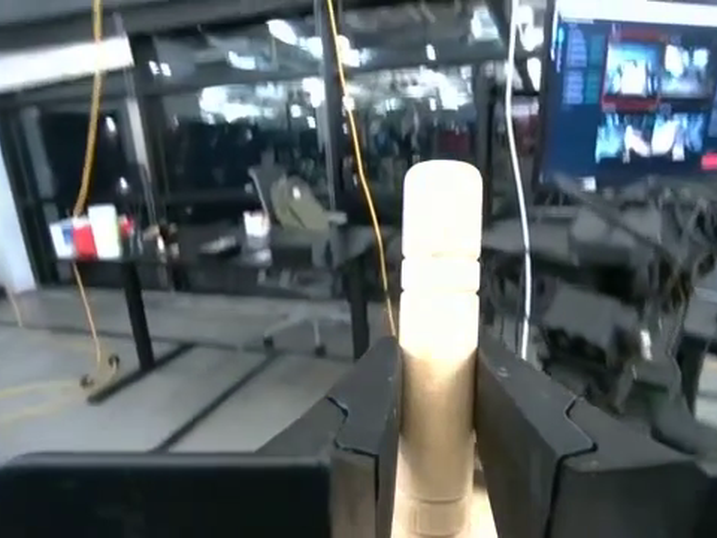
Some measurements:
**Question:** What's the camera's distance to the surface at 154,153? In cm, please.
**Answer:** 407

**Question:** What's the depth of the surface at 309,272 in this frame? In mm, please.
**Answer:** 1953

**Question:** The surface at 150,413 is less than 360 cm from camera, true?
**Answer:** yes

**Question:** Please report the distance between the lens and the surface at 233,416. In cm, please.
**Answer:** 234

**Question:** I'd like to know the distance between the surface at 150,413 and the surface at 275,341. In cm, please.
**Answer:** 89

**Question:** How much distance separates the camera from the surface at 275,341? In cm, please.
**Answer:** 313

